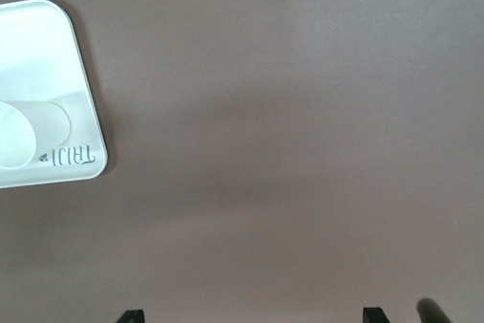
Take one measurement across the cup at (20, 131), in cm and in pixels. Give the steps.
Actual span ~ 7.4 cm
Endpoints: (20, 101), (20, 167)
Apparent span = 167 - 101 = 66 px
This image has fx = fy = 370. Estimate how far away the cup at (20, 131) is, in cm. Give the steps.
Depth = focal length * actual span / apparent span = 370 * 7.4 / 66 = 41.5 cm
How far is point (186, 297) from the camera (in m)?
0.547
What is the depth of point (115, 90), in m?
0.459
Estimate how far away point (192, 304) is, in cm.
55.0
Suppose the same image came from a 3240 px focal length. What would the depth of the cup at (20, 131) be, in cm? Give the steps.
Depth = focal length * actual span / apparent span = 3240 * 7.4 / 66 = 363.3 cm
